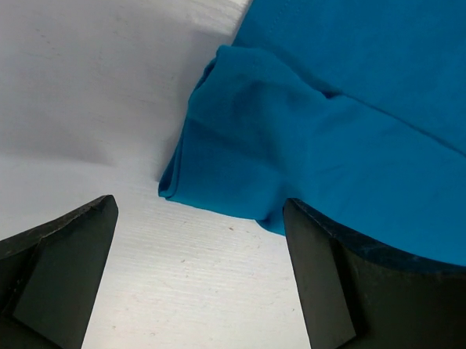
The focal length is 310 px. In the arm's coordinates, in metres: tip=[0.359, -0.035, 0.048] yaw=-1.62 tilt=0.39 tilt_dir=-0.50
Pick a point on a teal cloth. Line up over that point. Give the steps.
Teal cloth: pixel (330, 107)
Going straight down, the gripper lands at: (192, 177)
Error right in the picture ≈ 0.077 m
Error up in the picture ≈ 0.035 m
Picture right, in the arm's axes = (cos(yaw), sin(yaw)) = (cos(-1.62), sin(-1.62)) = (-0.049, -0.999)
Picture up, in the arm's axes = (-sin(yaw), cos(yaw)) = (0.999, -0.049)
Move = error right × picture right + error up × picture up = 0.077 × (-0.049, -0.999) + 0.035 × (0.999, -0.049) = (0.031, -0.079) m
Target = tip + move = (0.359, -0.035) + (0.031, -0.079) = (0.390, -0.114) m
Distance to move = √(0.031² + (-0.079)²) = 0.085 m
Lined up before the move (within 0.02 m)? 0.085 ≥ 0.02, so no
